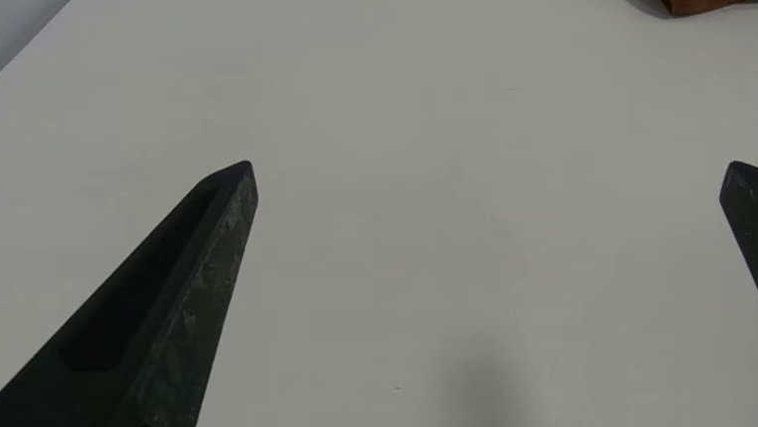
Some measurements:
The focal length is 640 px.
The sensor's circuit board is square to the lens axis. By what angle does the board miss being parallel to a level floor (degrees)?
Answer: 45 deg
